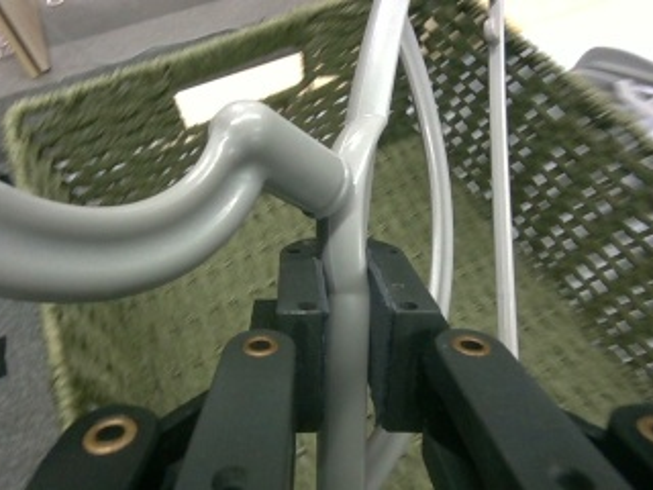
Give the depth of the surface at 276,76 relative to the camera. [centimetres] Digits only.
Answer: 37.4
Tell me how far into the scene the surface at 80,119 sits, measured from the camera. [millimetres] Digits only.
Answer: 232
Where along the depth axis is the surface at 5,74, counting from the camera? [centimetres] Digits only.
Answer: 148.3
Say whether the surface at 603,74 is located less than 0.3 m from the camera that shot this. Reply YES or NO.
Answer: NO
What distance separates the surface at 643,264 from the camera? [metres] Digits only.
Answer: 0.226
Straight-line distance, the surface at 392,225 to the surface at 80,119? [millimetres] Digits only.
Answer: 200
